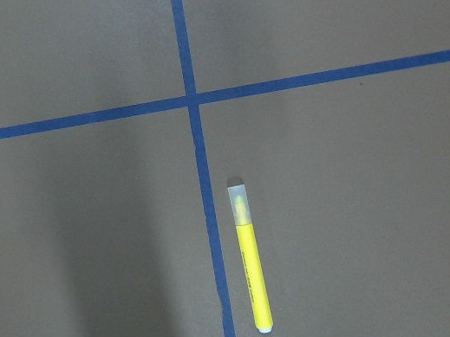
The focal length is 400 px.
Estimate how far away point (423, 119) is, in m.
0.358
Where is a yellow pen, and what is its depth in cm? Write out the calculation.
Location: (238, 198)
Endpoints: (235, 185), (266, 333)
Apparent size = √((266 − 235)² + (333 − 185)²) = 151 px
True size ≈ 13.5 cm
Depth = focal length × true size ÷ apparent size = 400 × 13.5 ÷ 151 = 35.8 cm
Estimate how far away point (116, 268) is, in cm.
37.6
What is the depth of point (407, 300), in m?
0.361
